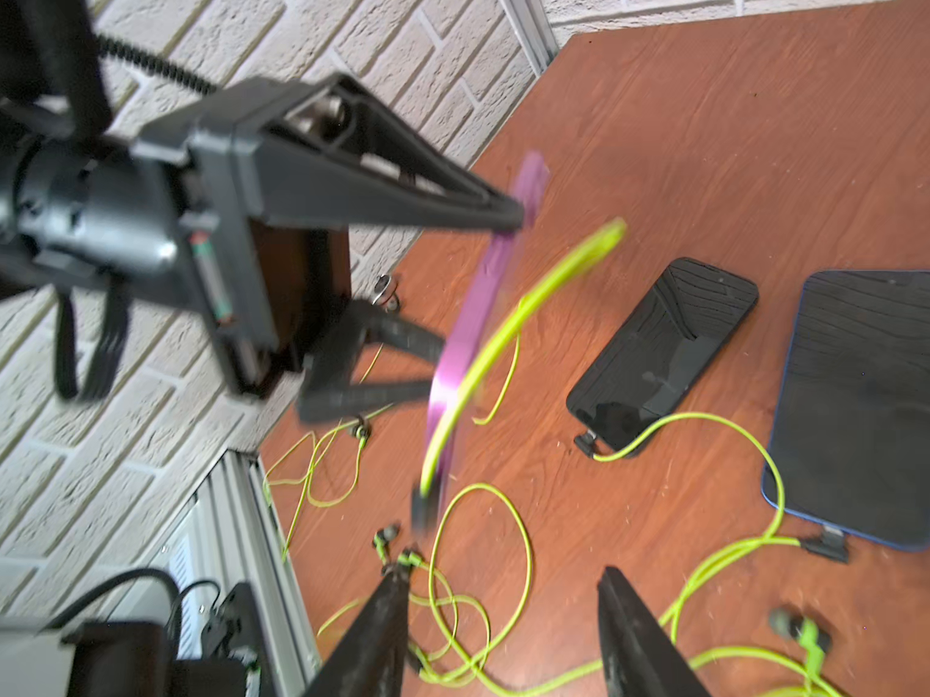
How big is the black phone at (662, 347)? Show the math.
True span ≈ 15.7 cm
Edge pixels: (583, 450), (723, 270)
Span in pixels = √((723 - 583)² + (450 - 270)²) = 228 px
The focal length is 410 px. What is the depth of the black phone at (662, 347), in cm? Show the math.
Distance = focal length · true span / span in pixels = 410 · 15.7 / 228 = 28.2 cm
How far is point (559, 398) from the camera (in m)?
0.33
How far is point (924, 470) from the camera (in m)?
0.20
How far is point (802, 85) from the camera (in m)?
0.33
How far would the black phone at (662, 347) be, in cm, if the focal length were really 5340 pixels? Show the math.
Distance = focal length · true span / span in pixels = 5340 · 15.7 / 228 = 367.7 cm
